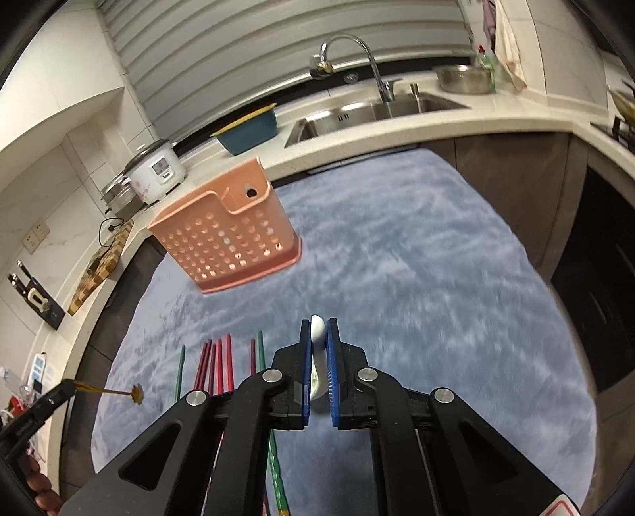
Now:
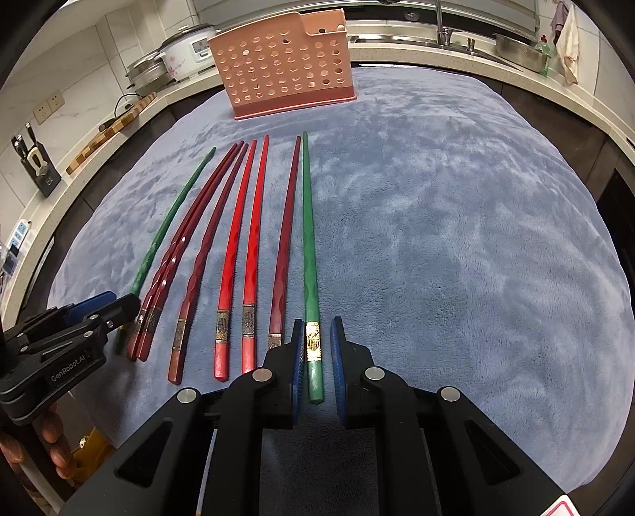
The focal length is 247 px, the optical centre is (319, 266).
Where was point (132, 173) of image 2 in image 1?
[130, 347]
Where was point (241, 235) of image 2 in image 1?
hidden
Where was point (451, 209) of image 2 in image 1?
hidden
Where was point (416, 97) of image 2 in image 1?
[355, 245]
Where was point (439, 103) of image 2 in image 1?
[380, 246]
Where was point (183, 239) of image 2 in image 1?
hidden
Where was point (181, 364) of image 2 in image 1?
out of view
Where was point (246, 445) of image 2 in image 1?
on the gripper
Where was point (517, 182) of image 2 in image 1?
[451, 361]
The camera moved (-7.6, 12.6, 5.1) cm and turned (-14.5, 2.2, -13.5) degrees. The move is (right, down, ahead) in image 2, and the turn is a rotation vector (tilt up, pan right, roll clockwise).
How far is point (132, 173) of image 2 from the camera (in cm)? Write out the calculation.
Same point in image 1: (130, 347)
Lens distortion: too large to triangulate
Depth by eye ~ 30.1 cm
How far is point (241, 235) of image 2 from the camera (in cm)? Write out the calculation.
Same point in image 1: hidden, so can't triangulate
Depth by eye ~ 16.6 cm
